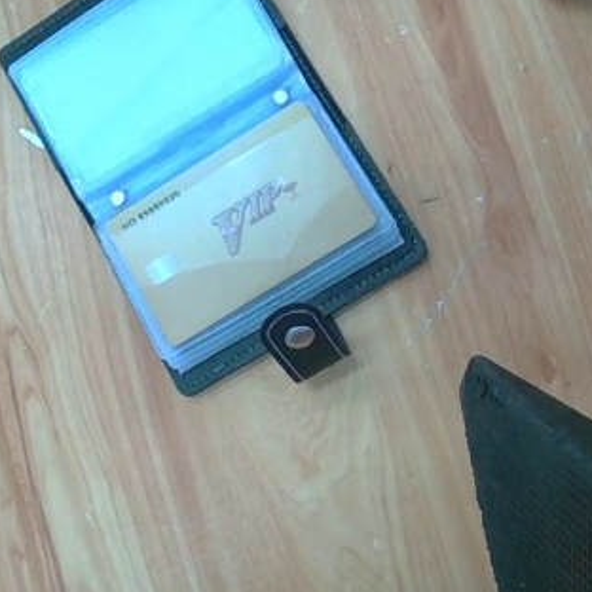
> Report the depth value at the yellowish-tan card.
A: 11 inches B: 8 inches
A: 11 inches
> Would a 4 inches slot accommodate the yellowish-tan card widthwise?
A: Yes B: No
A: Yes
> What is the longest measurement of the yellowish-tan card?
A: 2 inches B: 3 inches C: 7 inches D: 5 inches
B: 3 inches
